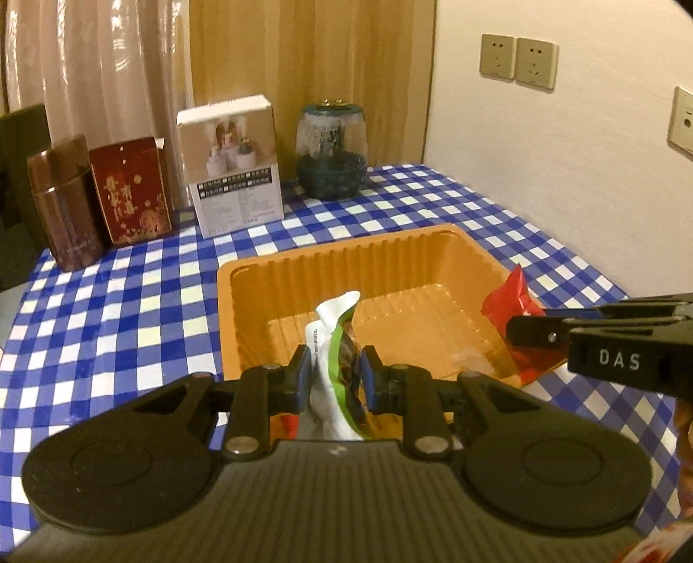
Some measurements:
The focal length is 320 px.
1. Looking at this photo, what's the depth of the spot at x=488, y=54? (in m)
Maybe 0.458 m.
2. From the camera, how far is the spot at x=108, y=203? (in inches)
About 15.2 in.
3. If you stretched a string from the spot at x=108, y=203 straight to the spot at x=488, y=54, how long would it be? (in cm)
Around 70.4 cm, point to point.
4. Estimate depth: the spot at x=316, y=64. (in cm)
Estimated at 50.4 cm.
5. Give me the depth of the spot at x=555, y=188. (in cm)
The camera is 44.7 cm from the spot at x=555, y=188.
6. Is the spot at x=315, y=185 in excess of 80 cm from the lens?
no
